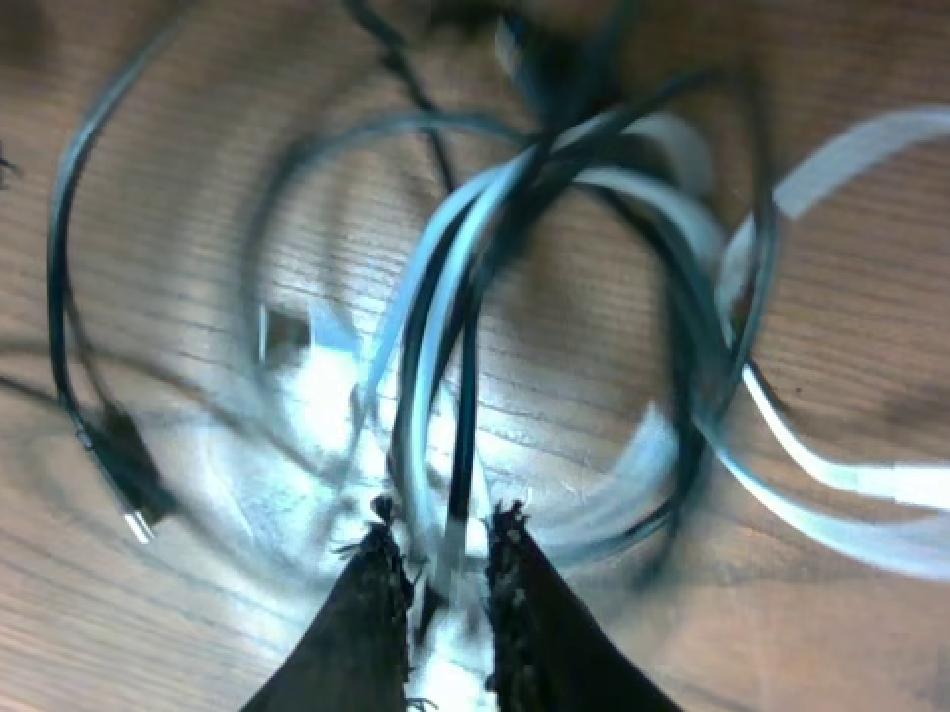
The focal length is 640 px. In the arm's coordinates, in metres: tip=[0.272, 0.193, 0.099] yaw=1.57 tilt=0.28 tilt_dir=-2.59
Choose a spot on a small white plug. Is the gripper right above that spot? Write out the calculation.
Small white plug: pixel (943, 487)
Going straight down, the gripper lands at: (479, 399)
Gap right in the image ≈ 0.136 m
Gap up in the image ≈ -0.022 m
Image right, in the arm's axes = (cos(yaw), sin(yaw)) = (cos(1.57), sin(1.57)) = (0.001, 1.000)
Image up, in the arm's axes = (-sin(yaw), cos(yaw)) = (-1.000, 0.001)
Move = gap right · image right + gap up · image up = 0.136 · (0.001, 1.000) + (-0.022) · (-1.000, 0.001) = (0.022, 0.136) m
Target = tip + move = (0.272, 0.193) + (0.022, 0.136) = (0.294, 0.329) m
Length of the move = √(0.022² + 0.136²) = 0.138 m
Lined up (within 0.02 m)? 0.138 ≥ 0.02, so no
